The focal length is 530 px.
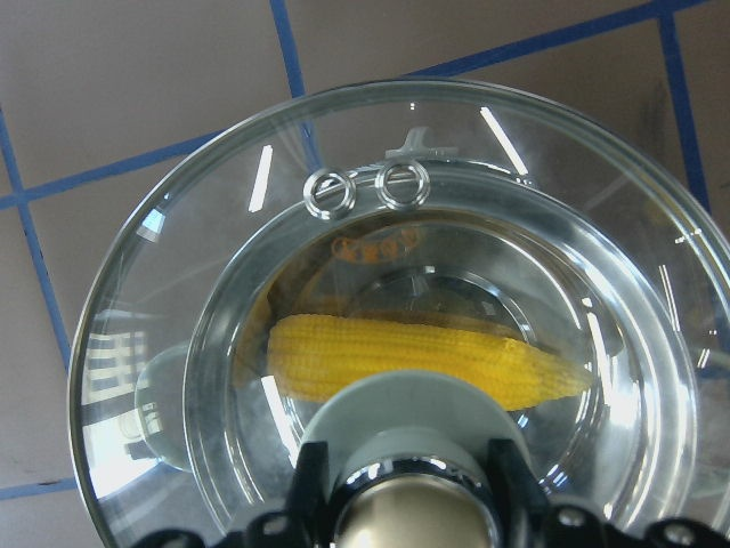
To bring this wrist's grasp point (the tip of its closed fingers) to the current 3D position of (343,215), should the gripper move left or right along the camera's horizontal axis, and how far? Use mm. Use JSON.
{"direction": "left", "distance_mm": 22}

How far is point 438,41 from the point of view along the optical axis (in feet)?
1.17

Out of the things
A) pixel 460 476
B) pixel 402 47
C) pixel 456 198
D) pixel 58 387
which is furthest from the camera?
pixel 58 387

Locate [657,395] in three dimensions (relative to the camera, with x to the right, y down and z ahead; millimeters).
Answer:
(110, 48, 203)

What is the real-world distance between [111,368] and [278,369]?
0.07 meters

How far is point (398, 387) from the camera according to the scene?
0.15 metres

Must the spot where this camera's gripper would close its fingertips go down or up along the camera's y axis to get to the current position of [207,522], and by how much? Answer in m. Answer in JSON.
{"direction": "down", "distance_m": 0.046}

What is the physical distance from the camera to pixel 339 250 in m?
0.23

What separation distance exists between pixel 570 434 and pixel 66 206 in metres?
0.40

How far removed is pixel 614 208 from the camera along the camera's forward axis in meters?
0.18

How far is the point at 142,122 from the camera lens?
15.69 inches

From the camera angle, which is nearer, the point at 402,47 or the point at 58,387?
the point at 402,47

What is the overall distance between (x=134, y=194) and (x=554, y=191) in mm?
331

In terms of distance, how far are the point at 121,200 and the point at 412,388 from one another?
341mm

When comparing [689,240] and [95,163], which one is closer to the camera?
[689,240]

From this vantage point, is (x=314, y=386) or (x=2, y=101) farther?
(x=2, y=101)

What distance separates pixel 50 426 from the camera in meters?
0.44

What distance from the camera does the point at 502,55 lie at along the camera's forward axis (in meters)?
0.35

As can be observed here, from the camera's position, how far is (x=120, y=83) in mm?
398

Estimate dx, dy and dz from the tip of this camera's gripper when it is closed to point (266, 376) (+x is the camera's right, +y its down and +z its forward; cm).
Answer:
(-5.9, -1.2, 8.2)

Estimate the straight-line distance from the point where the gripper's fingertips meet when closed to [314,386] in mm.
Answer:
99

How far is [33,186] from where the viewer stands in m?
0.42

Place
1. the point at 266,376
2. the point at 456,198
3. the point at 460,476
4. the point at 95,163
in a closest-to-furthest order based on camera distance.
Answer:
the point at 460,476
the point at 456,198
the point at 266,376
the point at 95,163

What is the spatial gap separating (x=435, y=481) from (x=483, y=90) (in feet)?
0.41

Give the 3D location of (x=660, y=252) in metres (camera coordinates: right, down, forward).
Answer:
(0.100, -0.006, 0.182)

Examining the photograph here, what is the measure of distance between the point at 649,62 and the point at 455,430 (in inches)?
11.90

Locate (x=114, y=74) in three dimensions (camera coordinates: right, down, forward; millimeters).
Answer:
(-195, -148, 398)
